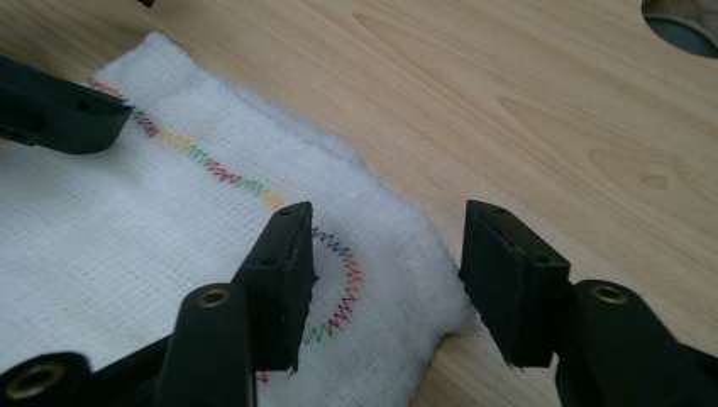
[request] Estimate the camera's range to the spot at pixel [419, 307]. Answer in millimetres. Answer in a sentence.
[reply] In camera coordinates, the spot at pixel [419, 307] has a depth of 91 millimetres.
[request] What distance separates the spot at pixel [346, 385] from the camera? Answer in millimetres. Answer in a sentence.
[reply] From the lens, the spot at pixel [346, 385] is about 83 millimetres away.
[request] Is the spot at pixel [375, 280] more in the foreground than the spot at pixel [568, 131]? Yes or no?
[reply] yes
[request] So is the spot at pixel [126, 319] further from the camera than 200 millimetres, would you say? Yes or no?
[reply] no
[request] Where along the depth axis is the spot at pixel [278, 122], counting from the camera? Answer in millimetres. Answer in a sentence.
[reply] In this image, the depth of the spot at pixel [278, 122] is roughly 121 millimetres.
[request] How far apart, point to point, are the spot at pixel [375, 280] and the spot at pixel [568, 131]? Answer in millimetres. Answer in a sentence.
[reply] The actual distance between the spot at pixel [375, 280] and the spot at pixel [568, 131] is close to 102 millimetres.
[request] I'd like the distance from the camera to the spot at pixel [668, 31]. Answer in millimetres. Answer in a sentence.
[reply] From the lens, the spot at pixel [668, 31] is about 176 millimetres away.
